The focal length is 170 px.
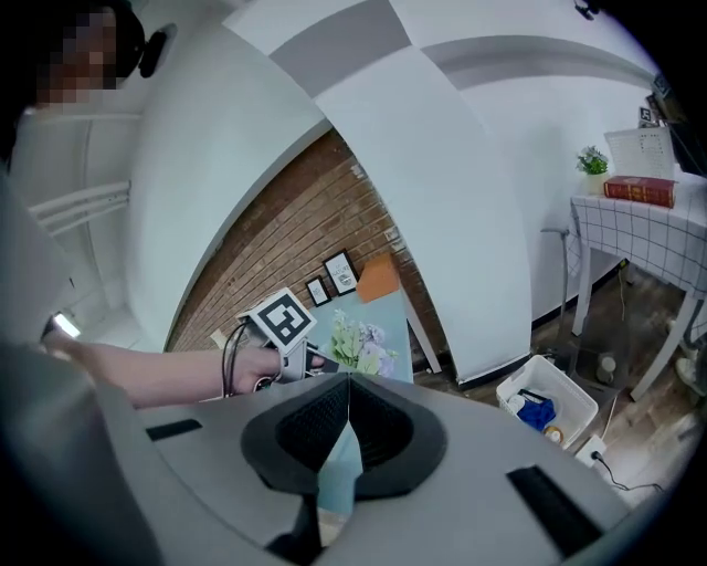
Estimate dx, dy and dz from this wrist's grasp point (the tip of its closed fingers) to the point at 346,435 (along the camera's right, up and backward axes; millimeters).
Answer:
(-3, -198, -123)

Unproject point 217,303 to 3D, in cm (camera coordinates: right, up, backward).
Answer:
(-119.1, -14.1, -123.9)

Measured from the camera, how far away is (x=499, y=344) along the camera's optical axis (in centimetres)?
64.1

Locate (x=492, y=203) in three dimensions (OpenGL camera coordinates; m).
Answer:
(0.467, 0.279, -0.426)

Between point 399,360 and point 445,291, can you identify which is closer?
point 399,360

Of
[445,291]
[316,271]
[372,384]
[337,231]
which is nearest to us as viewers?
[372,384]

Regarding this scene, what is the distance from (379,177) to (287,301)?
1.627ft

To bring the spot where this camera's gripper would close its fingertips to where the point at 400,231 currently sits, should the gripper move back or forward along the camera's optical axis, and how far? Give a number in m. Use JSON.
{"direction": "forward", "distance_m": 0.444}

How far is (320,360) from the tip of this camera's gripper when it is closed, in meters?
0.125

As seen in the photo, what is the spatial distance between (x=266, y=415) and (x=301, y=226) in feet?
2.910

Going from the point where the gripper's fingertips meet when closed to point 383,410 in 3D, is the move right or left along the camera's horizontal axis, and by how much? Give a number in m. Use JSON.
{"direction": "right", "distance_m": 0.023}

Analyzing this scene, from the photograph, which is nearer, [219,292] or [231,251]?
[231,251]

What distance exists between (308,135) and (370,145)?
28.7 centimetres

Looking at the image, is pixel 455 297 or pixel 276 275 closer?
pixel 455 297

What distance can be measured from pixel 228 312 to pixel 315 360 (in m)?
1.466

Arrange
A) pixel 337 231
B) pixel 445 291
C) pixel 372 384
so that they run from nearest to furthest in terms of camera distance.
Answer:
pixel 372 384, pixel 445 291, pixel 337 231

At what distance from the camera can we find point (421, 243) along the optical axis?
54.8 cm

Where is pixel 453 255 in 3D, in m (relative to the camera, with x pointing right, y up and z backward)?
(0.361, 0.112, -0.537)

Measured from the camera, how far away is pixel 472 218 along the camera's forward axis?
46.6 cm

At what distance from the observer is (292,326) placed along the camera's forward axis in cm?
19.9

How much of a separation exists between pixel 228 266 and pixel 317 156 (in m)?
0.945

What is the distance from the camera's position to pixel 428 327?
926mm

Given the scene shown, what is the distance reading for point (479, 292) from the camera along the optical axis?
0.567 m

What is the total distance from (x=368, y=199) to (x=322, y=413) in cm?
79.9

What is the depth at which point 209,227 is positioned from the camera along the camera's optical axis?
30.22 inches

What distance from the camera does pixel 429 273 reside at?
0.587 m

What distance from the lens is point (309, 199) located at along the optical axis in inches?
29.83
